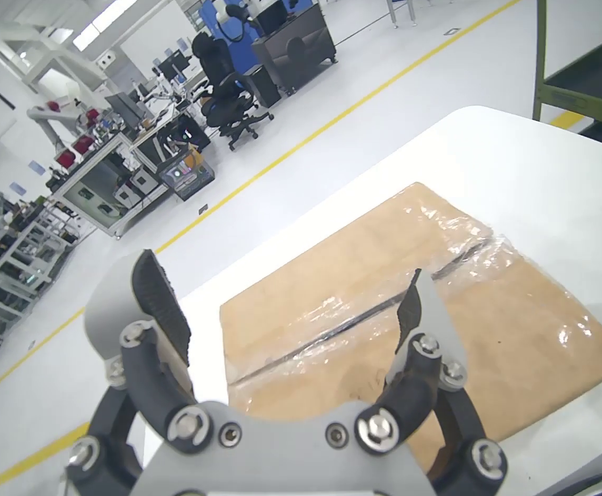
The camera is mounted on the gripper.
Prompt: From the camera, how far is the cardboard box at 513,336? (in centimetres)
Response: 18

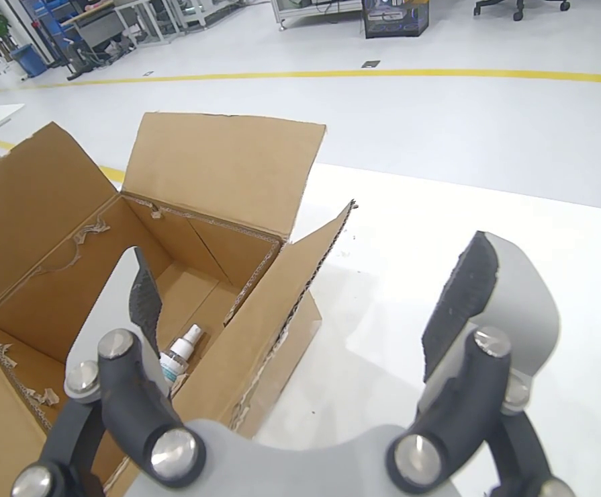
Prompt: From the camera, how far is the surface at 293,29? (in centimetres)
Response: 321

